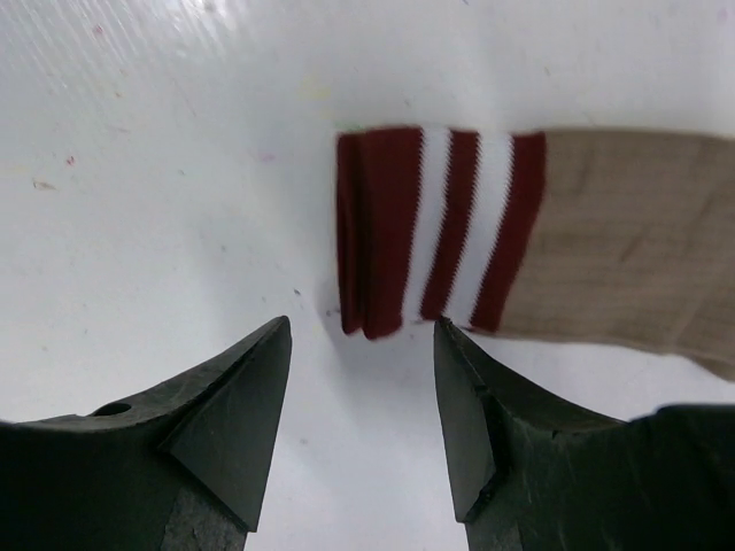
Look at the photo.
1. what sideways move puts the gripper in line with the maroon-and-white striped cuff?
Right: 25 mm.
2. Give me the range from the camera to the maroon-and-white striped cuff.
About 150 mm.
